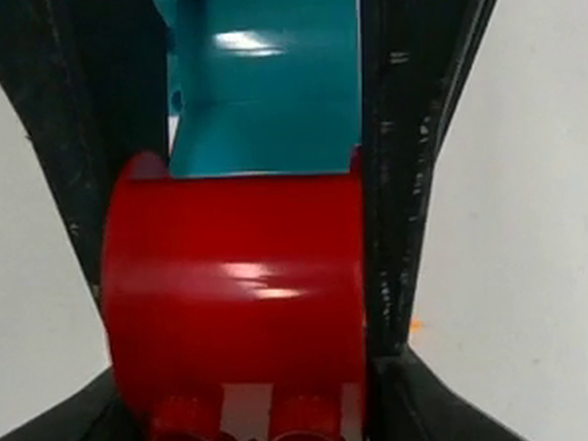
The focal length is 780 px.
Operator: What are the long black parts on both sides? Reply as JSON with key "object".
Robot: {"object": "gripper fingers"}
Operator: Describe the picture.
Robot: A close-up of a glossy, rounded red object and a teal object between two black gripper fingers, over a pale surface.
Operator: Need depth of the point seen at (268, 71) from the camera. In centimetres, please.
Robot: Roughly 13.7 cm from the viewpoint.
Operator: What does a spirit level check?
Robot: Whether a surface is level or plumb
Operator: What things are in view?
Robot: Shiny red object, teal object, black gripper fingers, pale surface
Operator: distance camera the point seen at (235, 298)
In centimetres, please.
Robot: About 9.5 cm from the camera.
